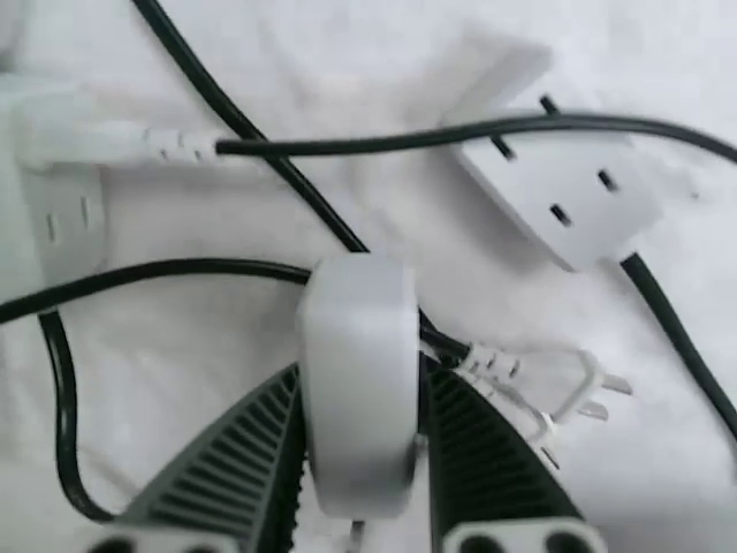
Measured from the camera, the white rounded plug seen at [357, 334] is 98 millimetres away.
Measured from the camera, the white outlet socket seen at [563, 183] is 120 millimetres away.
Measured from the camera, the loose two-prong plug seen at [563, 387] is 161 millimetres away.
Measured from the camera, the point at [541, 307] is 143 millimetres away.
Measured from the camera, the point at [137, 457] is 188 millimetres away.
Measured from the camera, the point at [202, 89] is 111 millimetres away.
